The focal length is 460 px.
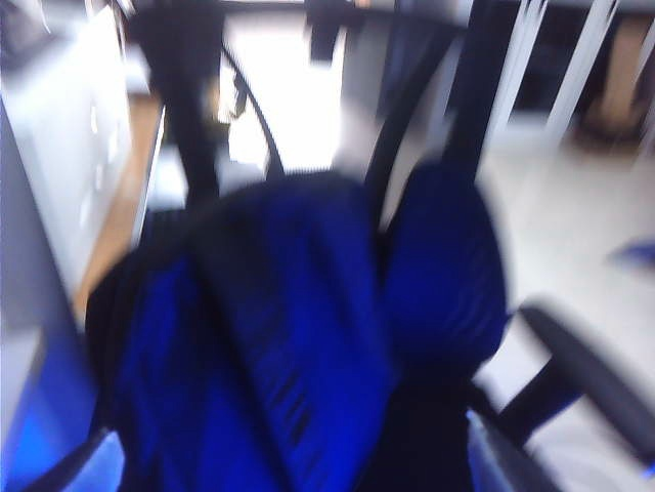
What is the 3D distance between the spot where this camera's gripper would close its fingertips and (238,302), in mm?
225

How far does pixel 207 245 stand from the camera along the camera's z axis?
30.2 cm

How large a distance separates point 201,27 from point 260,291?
39.0cm

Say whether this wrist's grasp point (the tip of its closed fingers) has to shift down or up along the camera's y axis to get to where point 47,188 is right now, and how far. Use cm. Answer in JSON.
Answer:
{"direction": "up", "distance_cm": 9.0}

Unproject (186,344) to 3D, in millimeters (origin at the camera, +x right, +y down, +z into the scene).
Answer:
(-98, 64, 306)

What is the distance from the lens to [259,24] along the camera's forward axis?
0.634 m

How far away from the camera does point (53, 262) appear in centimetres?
38.1

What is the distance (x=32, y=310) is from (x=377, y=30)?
1.964 ft

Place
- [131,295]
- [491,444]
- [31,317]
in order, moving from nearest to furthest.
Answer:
1. [491,444]
2. [131,295]
3. [31,317]

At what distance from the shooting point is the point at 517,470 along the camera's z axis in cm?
7.7

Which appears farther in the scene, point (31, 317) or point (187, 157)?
point (187, 157)

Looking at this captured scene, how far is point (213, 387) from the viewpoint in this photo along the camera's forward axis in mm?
320

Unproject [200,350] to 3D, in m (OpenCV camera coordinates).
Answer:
(-0.091, 0.069, 0.312)

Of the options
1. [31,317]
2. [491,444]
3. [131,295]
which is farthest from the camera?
[31,317]

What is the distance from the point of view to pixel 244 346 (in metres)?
0.319

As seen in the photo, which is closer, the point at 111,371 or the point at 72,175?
the point at 111,371

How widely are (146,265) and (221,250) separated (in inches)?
1.84

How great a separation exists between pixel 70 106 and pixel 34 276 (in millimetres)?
201

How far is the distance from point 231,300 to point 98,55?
18.43 inches

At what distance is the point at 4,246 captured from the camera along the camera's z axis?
1.172ft

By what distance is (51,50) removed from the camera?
1.477 feet

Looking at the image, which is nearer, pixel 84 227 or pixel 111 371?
pixel 111 371

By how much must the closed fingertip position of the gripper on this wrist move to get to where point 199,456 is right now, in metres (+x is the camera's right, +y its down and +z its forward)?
(-0.086, 0.108, 0.230)

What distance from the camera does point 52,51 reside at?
45.3 cm

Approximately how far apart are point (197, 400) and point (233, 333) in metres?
0.052

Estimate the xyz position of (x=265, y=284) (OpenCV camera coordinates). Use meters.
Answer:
(-0.052, 0.027, 0.339)

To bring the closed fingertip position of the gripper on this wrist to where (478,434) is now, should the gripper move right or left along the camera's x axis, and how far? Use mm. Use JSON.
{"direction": "right", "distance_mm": 36}
